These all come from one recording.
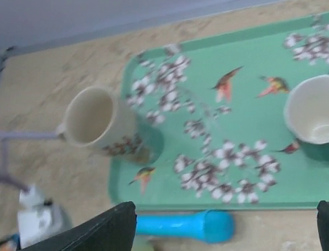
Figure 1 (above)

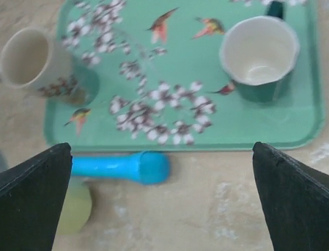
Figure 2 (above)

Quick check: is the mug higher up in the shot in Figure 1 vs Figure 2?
No
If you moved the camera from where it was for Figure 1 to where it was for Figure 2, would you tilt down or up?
Down
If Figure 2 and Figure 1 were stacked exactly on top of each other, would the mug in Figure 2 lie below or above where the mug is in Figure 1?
Above
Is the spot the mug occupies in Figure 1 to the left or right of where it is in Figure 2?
Right
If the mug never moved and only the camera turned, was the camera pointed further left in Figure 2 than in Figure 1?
No
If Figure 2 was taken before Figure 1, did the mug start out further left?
Yes
